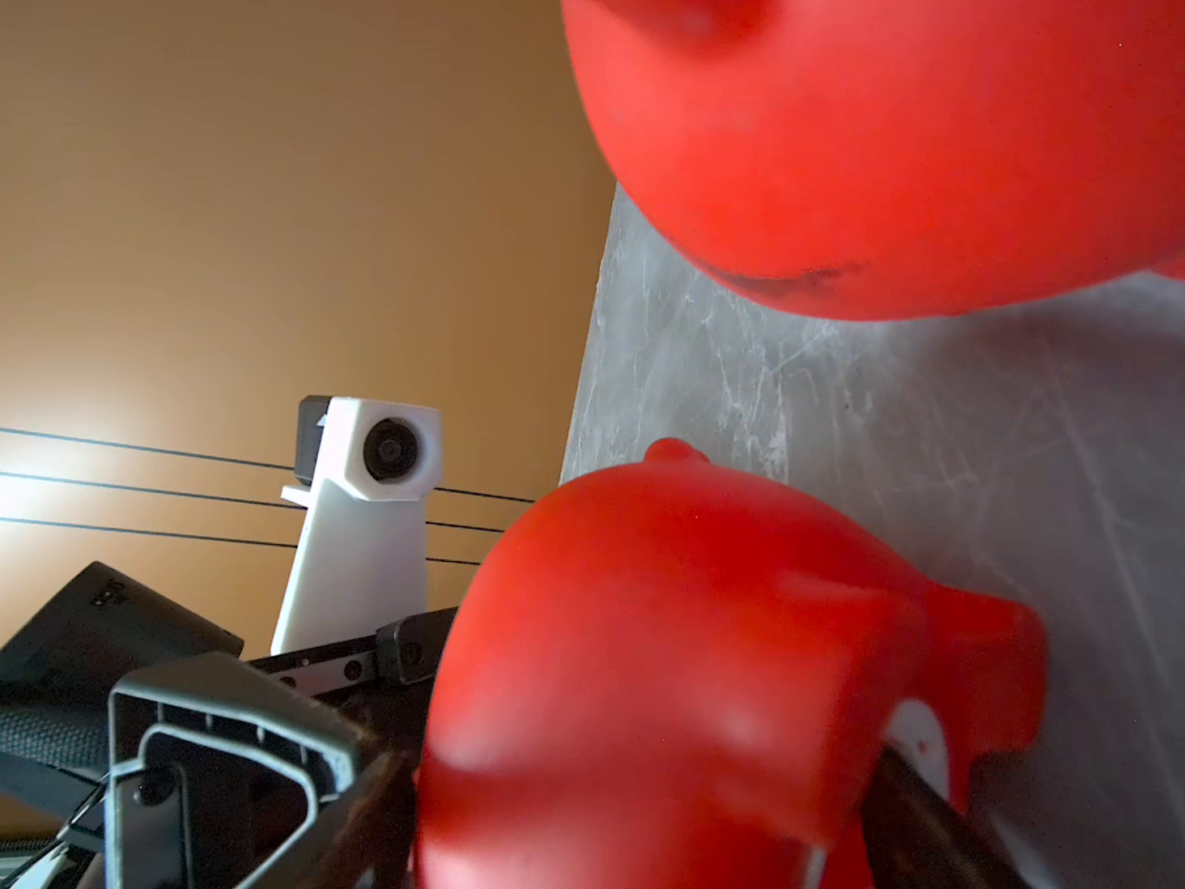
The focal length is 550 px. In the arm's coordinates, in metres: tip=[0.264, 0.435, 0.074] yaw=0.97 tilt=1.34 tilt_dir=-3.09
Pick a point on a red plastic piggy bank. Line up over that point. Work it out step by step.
Red plastic piggy bank: pixel (696, 641)
Where the gripper would land: (927, 775)
Offset right in the image ~ 0.036 m (measured in the arm's xy plane; from this camera angle, the point appears left of the landing spot)
Offset up in the image ~ 0.017 m
Image right, in the arm's axes = (cos(yaw), sin(yaw)) = (cos(0.97), sin(0.97)) = (0.565, 0.825)
Image up, in the arm's axes = (-sin(yaw), cos(yaw)) = (-0.825, 0.565)
Move = offset right * image right + offset up * image up = 0.036 * (0.565, 0.825) + 0.017 * (-0.825, 0.565) = (0.006, 0.039) m
Target = tip + move = (0.264, 0.435) + (0.006, 0.039) = (0.270, 0.474) m
Distance to move = sqrt(0.006**2 + 0.039**2) = 0.039 m
Lined up already (within 0.02 m)? 0.039 >= 0.02, so no
